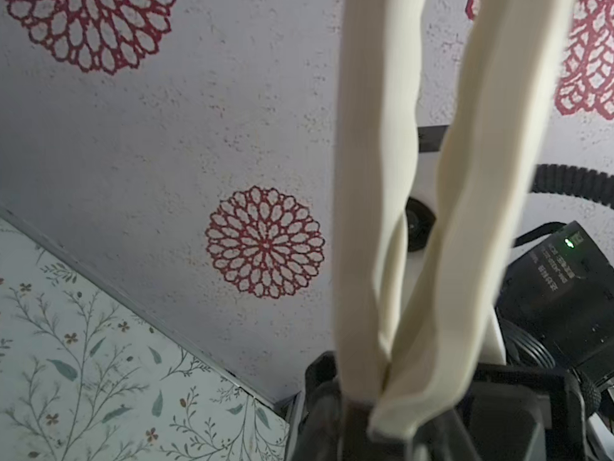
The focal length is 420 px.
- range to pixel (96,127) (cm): 60
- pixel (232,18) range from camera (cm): 50
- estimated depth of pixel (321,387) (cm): 15
